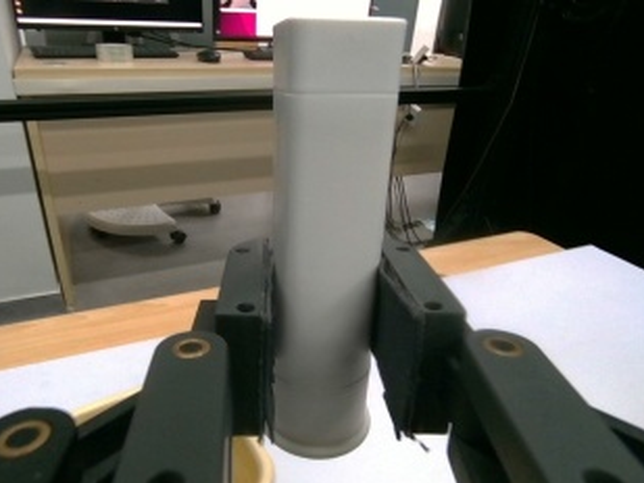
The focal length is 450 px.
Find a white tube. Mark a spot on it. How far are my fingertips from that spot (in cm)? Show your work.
Where the fingertips would meet: at (310, 280), depth ≈ 11.4 cm
White tube: at (336, 57), depth ≈ 7.6 cm
Ahead = object depth - fingertip depth = 7.6 - 11.4 = -3.8 cm
Right of the fingertips ≈ 0.1 cm
Down from the fingertips ≈ -4.0 cm
Straight-line distance = √(ahead² + right² + down²) = √((-3.8)² + 0.1² + (-4.0)²) = 5.5 cm
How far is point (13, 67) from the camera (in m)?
1.124
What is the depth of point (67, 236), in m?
1.473
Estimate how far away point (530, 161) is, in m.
1.470
